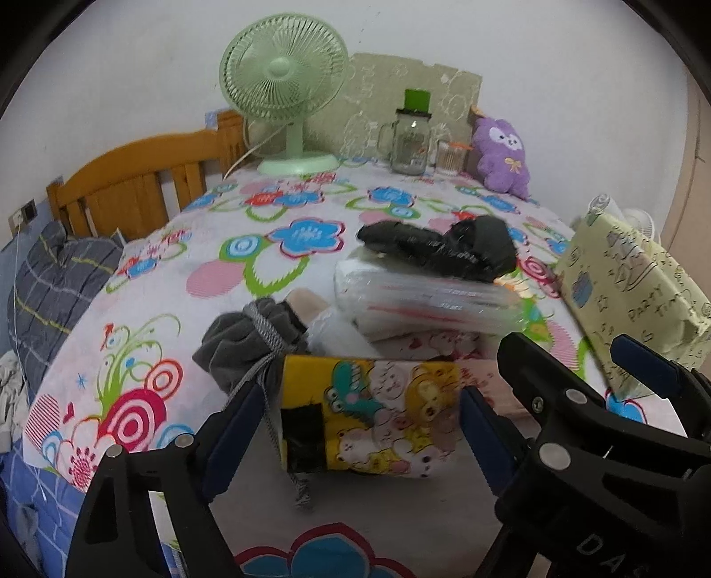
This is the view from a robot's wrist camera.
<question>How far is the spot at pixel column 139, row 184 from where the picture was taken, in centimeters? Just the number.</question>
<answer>54.6</answer>
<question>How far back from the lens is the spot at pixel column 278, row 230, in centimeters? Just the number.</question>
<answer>28.3</answer>
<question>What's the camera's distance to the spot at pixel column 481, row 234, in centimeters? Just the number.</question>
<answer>15.3</answer>
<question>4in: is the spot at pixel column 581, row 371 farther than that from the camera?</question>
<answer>yes</answer>
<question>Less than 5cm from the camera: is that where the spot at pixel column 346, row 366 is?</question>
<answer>no</answer>
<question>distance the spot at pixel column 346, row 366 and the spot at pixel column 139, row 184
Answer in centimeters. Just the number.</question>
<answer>86.9</answer>
